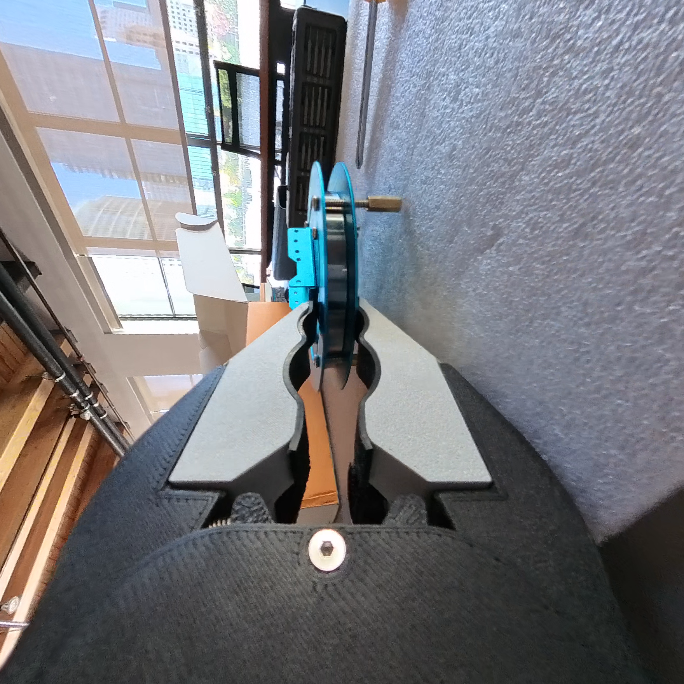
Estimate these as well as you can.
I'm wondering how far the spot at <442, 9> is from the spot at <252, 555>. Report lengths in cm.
17.1cm
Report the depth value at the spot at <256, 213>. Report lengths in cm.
369.6cm
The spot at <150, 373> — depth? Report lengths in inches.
192.1in
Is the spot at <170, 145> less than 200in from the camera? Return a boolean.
true
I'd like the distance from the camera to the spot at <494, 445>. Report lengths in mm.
72mm
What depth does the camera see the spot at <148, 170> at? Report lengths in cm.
306.3cm
